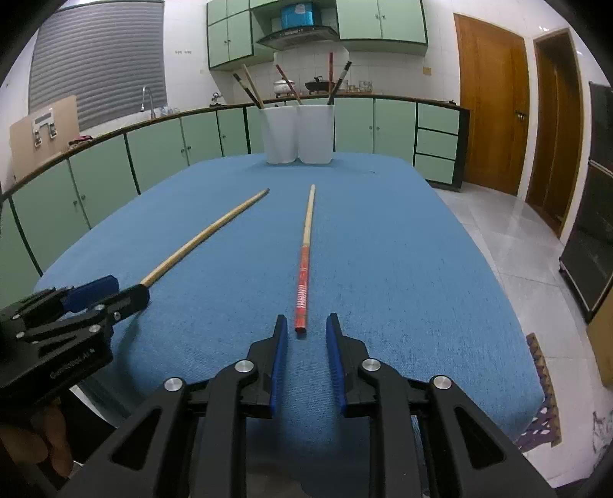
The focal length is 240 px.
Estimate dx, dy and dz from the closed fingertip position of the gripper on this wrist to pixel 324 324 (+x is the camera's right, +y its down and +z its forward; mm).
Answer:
(9, 0, 3)

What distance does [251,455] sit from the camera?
74mm

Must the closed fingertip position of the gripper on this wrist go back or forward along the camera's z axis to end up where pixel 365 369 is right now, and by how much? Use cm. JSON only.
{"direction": "back", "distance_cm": 5.4}

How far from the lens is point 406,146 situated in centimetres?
171.4

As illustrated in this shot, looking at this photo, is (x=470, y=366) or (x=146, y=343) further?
(x=146, y=343)

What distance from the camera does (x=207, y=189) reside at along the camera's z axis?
1.174 ft

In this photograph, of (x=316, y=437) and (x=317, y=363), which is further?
(x=317, y=363)

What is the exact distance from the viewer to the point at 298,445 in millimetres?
78

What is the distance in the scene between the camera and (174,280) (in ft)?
0.553

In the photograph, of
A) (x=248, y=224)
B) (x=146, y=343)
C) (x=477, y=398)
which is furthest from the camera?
(x=248, y=224)

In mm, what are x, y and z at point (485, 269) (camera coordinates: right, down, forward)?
(154, 7, 159)

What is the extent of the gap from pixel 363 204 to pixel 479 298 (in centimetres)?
17.1

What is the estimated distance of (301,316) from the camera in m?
0.129

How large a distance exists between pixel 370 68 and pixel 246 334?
8.886ft

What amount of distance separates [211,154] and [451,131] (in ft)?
6.796

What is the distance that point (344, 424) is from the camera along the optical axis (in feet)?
0.277

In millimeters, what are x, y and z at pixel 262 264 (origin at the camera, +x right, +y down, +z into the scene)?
(-34, 3, 181)

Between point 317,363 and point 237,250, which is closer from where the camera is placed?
point 317,363

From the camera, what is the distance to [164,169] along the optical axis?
1393 millimetres

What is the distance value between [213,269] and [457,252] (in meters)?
0.211

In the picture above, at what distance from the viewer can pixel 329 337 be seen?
0.111 meters

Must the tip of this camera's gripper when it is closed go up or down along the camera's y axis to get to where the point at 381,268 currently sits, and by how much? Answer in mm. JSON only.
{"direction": "up", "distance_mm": 31}

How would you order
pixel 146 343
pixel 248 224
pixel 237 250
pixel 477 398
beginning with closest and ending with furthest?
pixel 477 398 → pixel 146 343 → pixel 237 250 → pixel 248 224

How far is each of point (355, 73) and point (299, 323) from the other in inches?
106.43

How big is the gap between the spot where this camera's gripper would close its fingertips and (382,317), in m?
0.044

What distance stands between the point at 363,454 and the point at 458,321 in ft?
0.321

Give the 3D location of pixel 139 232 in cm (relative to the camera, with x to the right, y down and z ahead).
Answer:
(-21.9, -3.7, 25.1)
